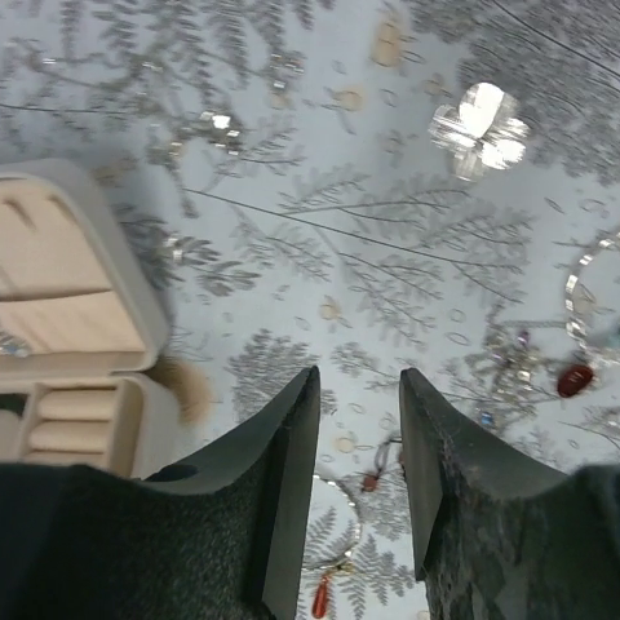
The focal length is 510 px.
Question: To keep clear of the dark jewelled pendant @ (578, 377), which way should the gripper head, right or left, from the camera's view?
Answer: left

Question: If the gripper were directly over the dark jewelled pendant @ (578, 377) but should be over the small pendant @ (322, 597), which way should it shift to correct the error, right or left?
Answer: left

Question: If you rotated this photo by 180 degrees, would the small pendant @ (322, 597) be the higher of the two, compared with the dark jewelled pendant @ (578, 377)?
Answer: yes

